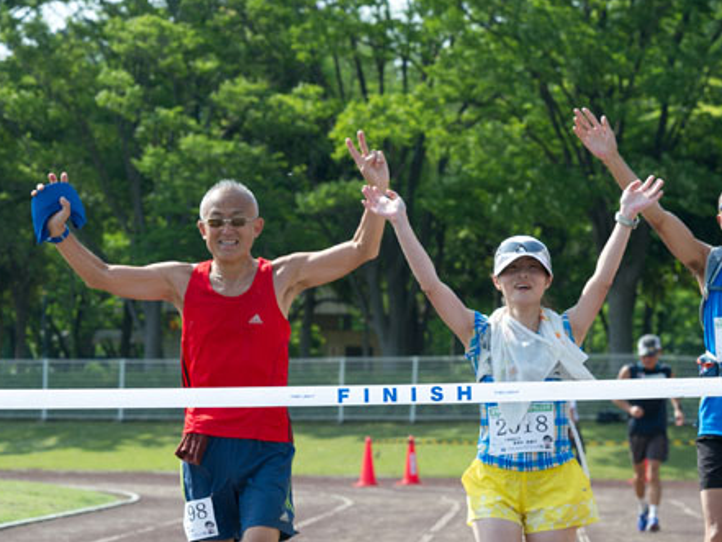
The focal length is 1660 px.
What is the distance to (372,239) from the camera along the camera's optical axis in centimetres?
717

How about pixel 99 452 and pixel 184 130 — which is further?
pixel 184 130

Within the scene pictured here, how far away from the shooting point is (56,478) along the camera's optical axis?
3248 centimetres

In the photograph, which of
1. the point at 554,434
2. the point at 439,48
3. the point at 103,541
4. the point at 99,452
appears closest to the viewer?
the point at 554,434

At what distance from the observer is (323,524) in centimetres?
1969

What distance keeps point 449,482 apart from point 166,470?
7096 millimetres

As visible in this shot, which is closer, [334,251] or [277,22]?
[334,251]

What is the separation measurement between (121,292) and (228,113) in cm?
4311

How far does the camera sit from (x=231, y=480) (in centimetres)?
691

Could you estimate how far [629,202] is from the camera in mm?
7267

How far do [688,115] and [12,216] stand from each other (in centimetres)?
2535

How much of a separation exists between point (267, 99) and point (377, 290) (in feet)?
23.4

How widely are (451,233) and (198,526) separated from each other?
51896 mm

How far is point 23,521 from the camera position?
63.4ft

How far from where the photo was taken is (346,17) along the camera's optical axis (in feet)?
154

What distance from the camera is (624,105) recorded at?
40.5 metres

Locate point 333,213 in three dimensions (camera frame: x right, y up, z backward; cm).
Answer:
(-84, 172, -4988)

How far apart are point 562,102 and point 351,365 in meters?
9.02

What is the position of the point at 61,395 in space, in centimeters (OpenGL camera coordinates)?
(-137, -57, -759)

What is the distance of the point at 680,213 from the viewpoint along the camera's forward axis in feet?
141

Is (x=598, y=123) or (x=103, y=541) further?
(x=103, y=541)

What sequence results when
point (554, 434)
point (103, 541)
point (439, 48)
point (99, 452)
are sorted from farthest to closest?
point (439, 48), point (99, 452), point (103, 541), point (554, 434)

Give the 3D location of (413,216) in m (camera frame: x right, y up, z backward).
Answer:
(1.60, 1.66, -51.09)
